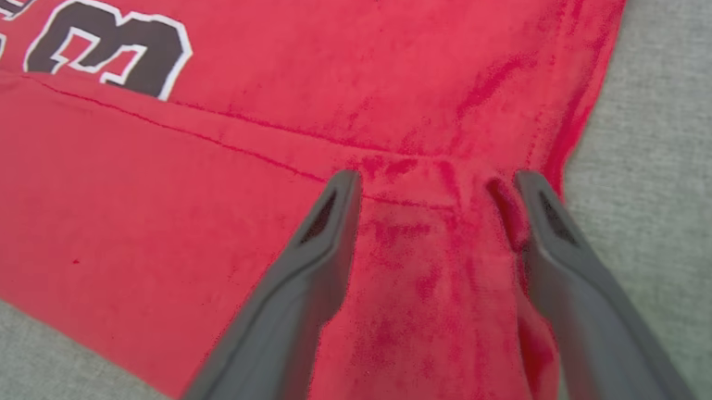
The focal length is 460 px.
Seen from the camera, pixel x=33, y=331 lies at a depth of 16.4cm.
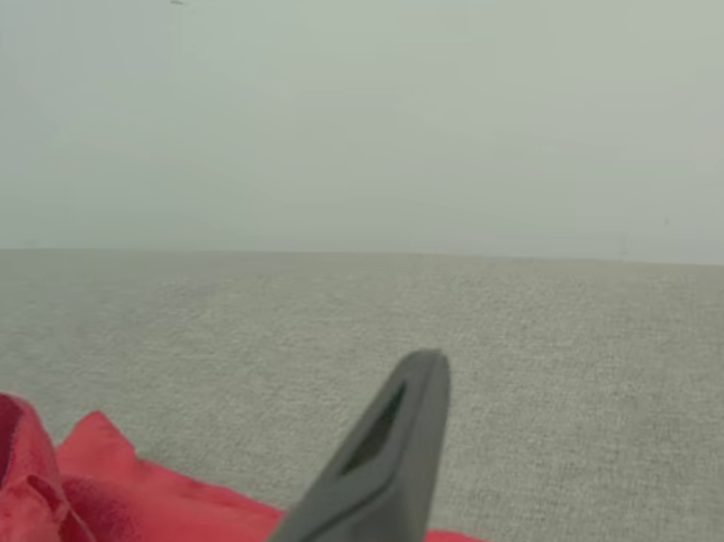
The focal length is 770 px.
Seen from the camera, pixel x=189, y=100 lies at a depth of 78.0cm.
